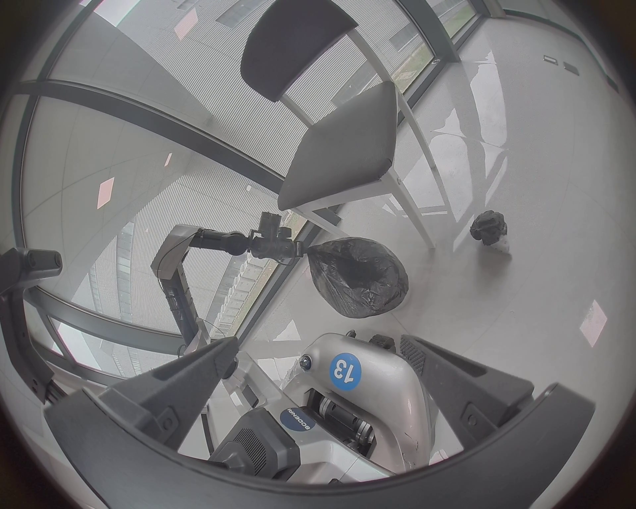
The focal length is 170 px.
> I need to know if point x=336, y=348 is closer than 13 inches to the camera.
no
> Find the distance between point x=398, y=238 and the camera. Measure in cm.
~65 centimetres
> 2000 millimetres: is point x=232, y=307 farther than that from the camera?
no
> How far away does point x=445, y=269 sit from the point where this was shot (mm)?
~484 millimetres
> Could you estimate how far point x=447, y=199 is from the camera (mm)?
~528 millimetres
